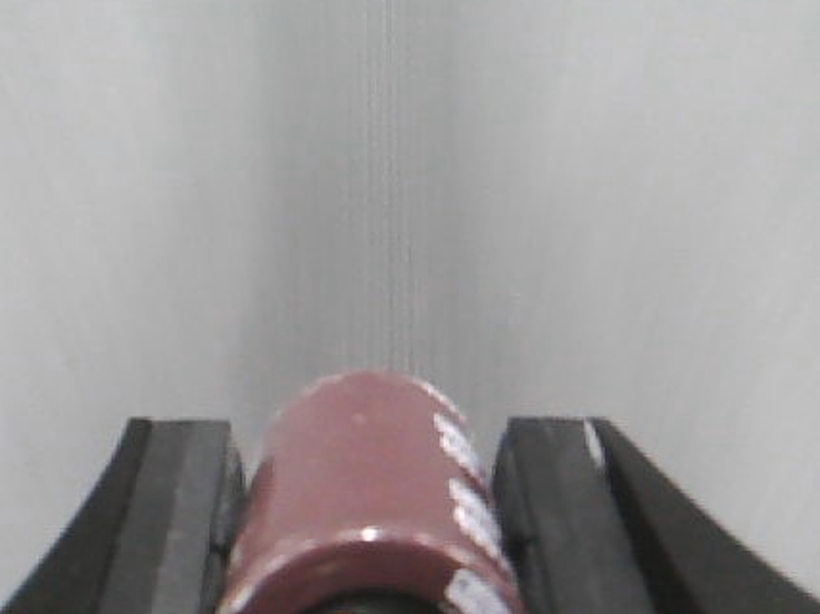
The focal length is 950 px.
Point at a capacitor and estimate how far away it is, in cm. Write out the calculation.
Pixel: (373, 609)
Endpoints: (235, 547), (500, 547)
Apparent span = 500 - 235 = 265 px
True span ≈ 2.5 cm
Depth = focal length · true span / apparent span = 950 · 2.5 / 265 = 9.0 cm
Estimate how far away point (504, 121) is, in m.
0.253
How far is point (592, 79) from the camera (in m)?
0.255
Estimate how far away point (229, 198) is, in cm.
25.0
